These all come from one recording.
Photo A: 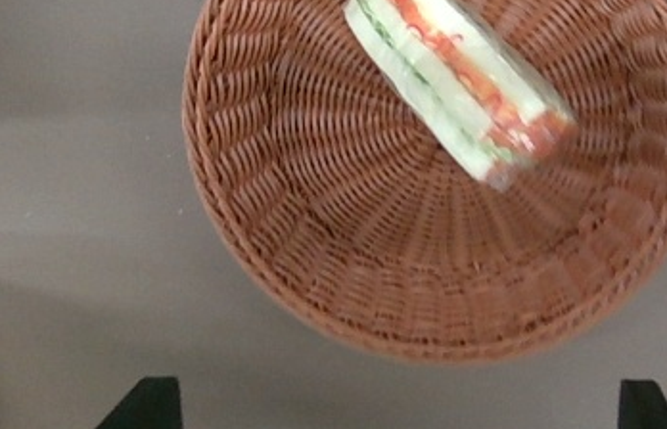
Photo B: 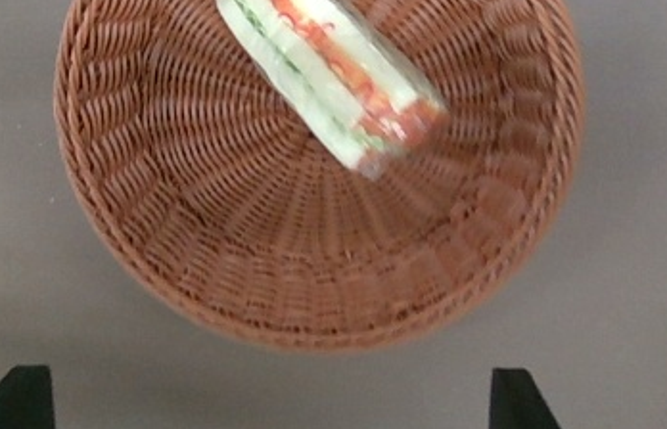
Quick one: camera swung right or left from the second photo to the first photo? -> left
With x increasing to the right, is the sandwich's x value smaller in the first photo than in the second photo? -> no
